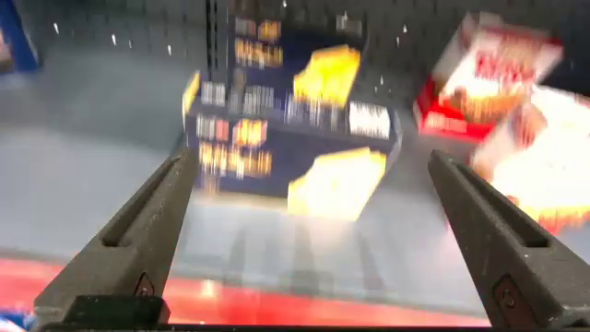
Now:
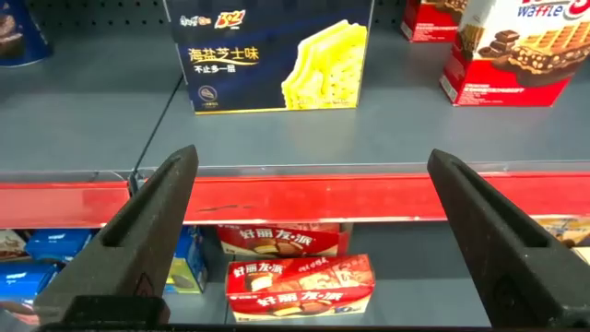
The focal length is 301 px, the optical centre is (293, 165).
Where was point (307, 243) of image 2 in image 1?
hidden
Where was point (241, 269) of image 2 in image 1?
hidden
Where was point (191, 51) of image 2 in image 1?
[202, 145]
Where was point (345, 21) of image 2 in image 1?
[366, 148]
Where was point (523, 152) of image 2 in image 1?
hidden
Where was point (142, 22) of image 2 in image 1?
[149, 47]
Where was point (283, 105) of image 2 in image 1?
[286, 200]
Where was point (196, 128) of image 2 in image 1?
[192, 215]
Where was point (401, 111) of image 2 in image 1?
[400, 226]
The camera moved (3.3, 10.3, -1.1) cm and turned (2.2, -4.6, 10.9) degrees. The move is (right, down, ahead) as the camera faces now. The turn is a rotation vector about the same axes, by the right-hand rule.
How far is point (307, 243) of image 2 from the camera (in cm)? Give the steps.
Same point in image 1: hidden, so can't triangulate
Depth by eye ~ 58.5 cm
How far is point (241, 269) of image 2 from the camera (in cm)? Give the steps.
Same point in image 1: hidden, so can't triangulate
Depth by eye ~ 51.0 cm
